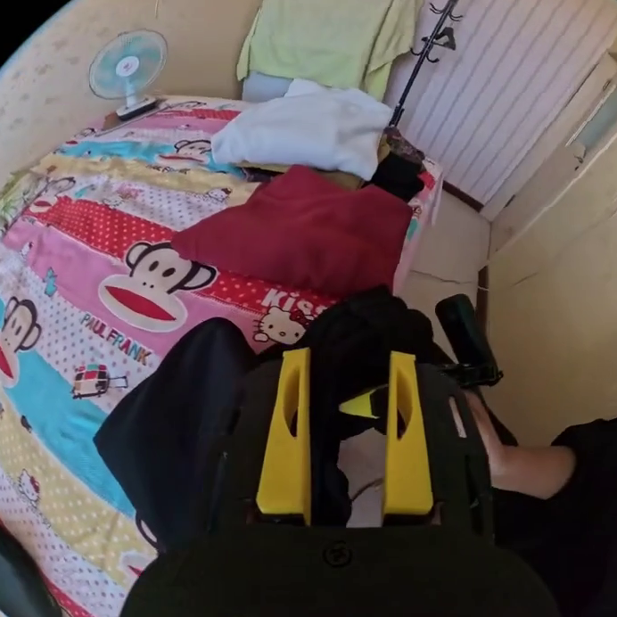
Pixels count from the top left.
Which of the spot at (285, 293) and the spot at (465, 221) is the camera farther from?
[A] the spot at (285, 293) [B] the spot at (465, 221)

B

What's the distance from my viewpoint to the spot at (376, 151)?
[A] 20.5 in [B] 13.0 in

A

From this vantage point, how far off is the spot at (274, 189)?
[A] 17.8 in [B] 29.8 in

A

